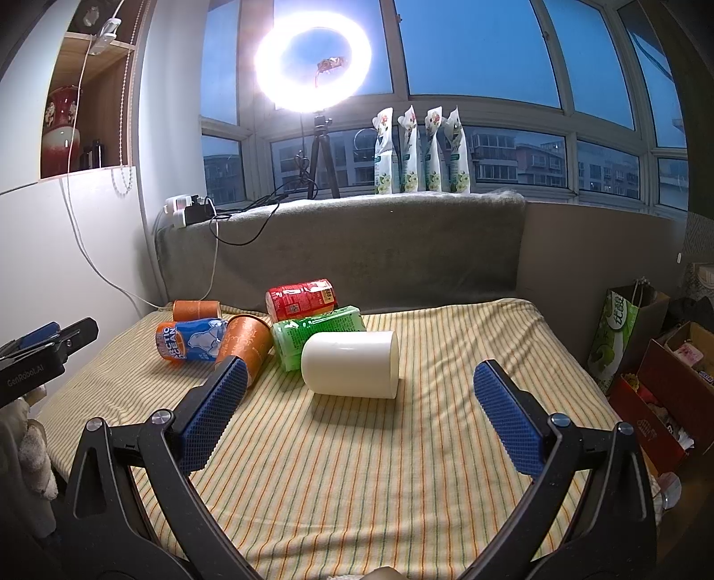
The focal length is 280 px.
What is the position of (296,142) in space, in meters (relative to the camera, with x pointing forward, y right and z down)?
(1.182, -0.299, -0.674)

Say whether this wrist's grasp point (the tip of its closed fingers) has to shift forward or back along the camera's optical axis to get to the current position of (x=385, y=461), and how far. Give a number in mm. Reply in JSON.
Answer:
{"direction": "forward", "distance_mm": 67}

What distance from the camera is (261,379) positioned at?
0.320 metres

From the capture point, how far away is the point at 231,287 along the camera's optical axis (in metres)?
0.548

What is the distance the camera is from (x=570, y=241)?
0.430 metres

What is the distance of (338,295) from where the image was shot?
0.527 m

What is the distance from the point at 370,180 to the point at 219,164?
694 mm

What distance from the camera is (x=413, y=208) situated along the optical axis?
0.462 metres

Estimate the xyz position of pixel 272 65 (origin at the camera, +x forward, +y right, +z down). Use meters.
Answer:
(0.459, -0.195, -0.493)

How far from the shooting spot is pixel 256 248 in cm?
51.7

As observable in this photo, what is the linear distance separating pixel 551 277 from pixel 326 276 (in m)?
0.461

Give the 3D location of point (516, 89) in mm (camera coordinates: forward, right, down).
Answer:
(939, 780, -951)

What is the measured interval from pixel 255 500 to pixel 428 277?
1.446 feet

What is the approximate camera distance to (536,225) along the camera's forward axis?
43.5cm

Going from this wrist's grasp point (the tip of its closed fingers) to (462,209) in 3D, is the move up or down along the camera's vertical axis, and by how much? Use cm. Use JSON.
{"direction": "up", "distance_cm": 16.5}

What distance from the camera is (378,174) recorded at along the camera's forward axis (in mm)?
625

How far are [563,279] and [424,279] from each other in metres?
0.311

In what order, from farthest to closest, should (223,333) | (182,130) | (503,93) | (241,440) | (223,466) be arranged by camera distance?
1. (503,93)
2. (182,130)
3. (223,333)
4. (241,440)
5. (223,466)

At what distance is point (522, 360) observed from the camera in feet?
0.948

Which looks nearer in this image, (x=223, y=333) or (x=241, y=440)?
(x=241, y=440)

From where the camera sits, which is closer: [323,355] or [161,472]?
[161,472]

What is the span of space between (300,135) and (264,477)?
4.296ft

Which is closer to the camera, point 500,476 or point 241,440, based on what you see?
point 500,476

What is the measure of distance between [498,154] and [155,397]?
1451 millimetres

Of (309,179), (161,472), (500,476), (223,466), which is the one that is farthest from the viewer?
(309,179)

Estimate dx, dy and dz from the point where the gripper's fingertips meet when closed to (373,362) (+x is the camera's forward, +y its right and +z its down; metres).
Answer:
(0.120, 0.013, 0.038)

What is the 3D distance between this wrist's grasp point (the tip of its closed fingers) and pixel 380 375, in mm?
128
